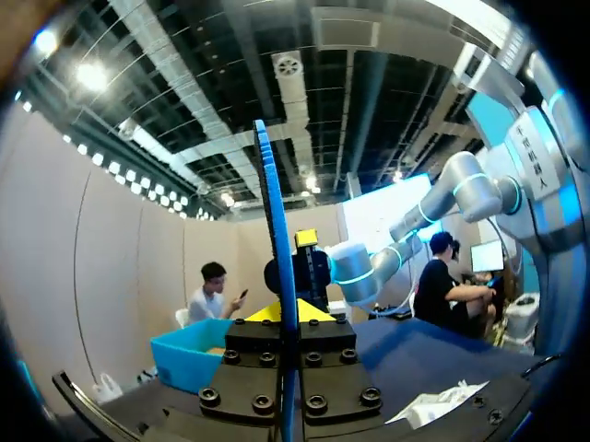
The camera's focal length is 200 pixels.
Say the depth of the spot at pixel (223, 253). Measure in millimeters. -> Around 2596 millimeters.
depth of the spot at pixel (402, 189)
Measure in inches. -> Around 67.1 inches.
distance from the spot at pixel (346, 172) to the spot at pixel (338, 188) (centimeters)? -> Around 75.0 centimeters.
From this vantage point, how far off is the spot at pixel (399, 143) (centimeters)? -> Around 493.6 centimeters.
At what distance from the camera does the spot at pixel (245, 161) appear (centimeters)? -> Around 563.7 centimeters.
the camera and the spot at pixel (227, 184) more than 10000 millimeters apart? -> No.
